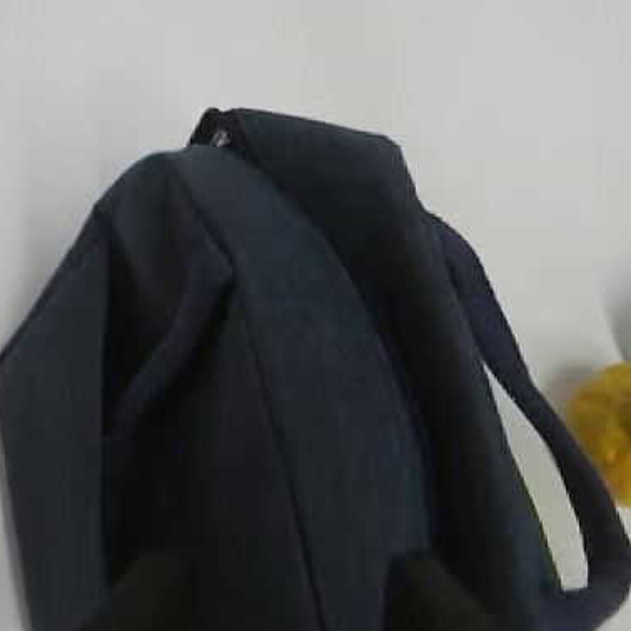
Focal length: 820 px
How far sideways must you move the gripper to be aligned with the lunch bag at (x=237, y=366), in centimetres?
1.3 centimetres to the left
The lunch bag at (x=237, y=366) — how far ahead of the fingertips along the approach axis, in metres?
0.109 metres
